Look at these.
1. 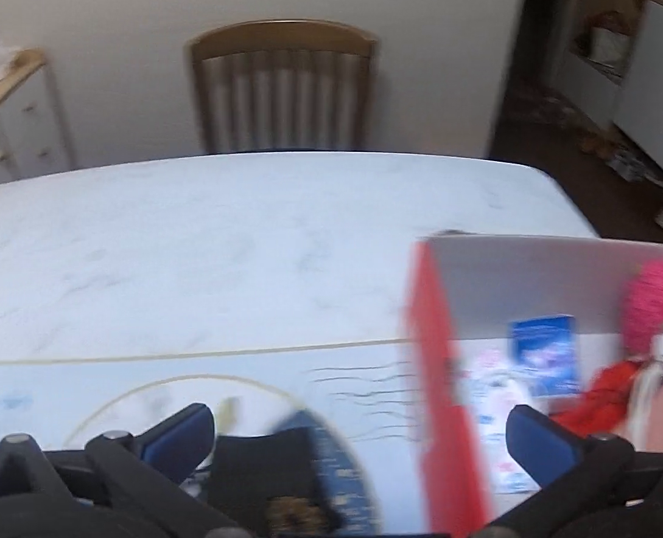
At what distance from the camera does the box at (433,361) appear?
Somewhere near 252 millimetres.
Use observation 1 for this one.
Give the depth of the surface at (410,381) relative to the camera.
The depth is 324 millimetres.
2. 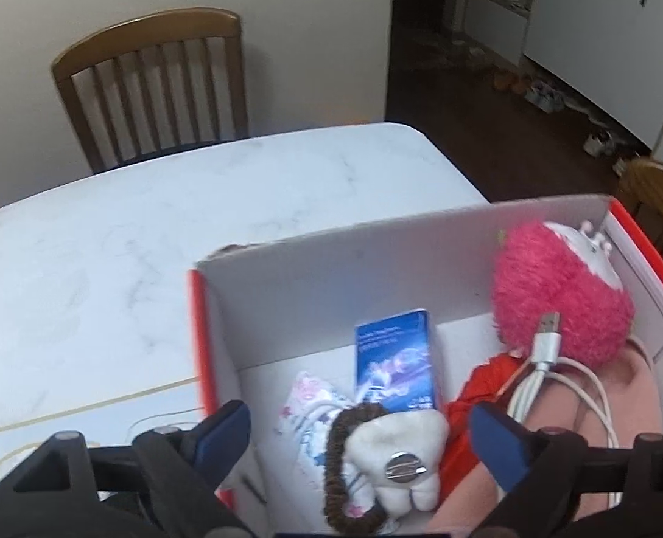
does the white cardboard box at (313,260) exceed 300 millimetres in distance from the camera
no
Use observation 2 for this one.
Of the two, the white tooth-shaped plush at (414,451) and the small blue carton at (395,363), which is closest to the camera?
the white tooth-shaped plush
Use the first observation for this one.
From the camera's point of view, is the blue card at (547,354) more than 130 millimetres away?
yes
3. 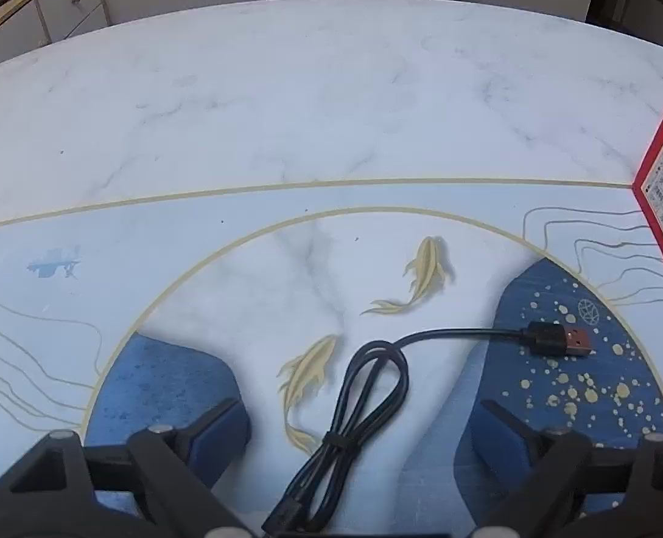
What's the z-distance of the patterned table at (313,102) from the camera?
Depth: 280 millimetres.
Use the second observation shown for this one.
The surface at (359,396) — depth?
Roughly 266 millimetres.
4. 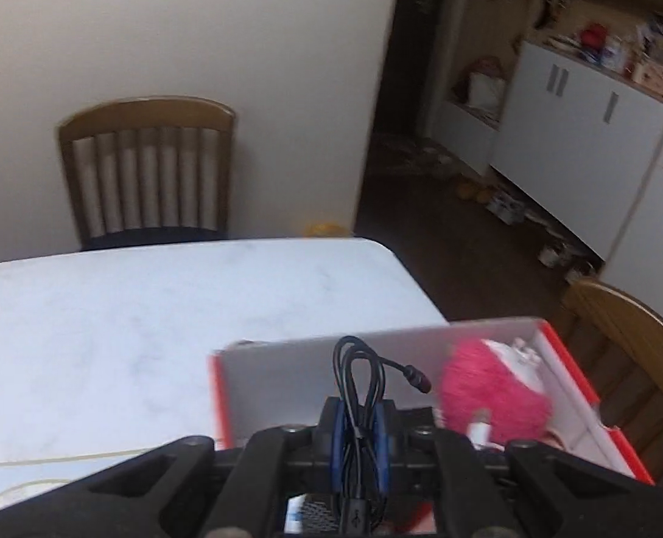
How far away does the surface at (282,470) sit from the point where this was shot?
That's 87 millimetres.
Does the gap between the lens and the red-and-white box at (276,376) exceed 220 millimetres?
yes
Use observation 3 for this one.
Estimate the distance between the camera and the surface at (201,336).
I'd estimate 181 millimetres.
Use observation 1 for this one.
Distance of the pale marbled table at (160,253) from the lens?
It's about 427 millimetres away.
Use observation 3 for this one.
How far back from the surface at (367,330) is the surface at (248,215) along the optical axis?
My estimate is 41 millimetres.
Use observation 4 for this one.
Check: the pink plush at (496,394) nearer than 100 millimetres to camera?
no
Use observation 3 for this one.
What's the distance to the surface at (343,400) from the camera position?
Looks like 158 millimetres.
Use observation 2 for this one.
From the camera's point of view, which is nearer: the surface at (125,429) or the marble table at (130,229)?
That would be the surface at (125,429).
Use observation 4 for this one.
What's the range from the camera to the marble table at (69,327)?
The marble table at (69,327) sits about 427 millimetres away.
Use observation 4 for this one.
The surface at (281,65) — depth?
It's about 1102 millimetres away.
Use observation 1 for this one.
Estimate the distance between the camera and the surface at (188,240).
Around 441 millimetres.
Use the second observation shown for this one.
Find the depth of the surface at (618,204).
Somewhere near 262 millimetres.
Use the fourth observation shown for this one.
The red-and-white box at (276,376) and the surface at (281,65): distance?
My estimate is 995 millimetres.
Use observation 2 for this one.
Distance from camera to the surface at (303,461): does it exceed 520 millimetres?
no
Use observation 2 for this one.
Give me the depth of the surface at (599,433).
The camera is 211 millimetres from the surface at (599,433).
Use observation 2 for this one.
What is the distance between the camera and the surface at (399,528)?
The surface at (399,528) sits about 229 millimetres away.
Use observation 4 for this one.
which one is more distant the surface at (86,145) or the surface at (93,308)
The surface at (86,145) is further away.
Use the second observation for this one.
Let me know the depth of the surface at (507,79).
2195 millimetres from the camera.
